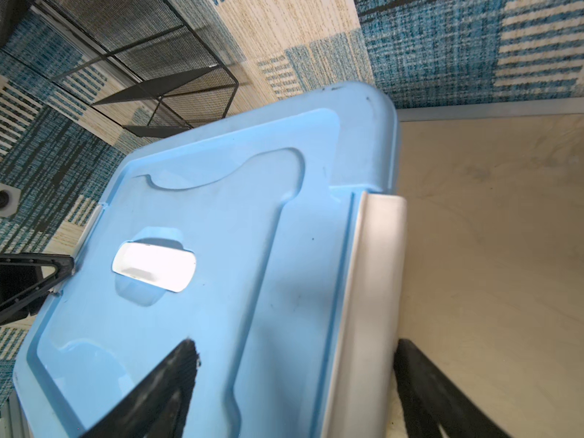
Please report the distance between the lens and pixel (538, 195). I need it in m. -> Roughly 0.23 meters
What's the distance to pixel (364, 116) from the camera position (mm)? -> Roughly 128 millimeters
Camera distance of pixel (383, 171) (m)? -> Roughly 0.11 meters
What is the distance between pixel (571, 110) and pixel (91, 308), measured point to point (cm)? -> Roughly 48 centimeters
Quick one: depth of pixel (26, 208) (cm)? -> Roughly 57 centimeters
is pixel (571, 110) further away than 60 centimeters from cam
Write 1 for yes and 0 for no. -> 0
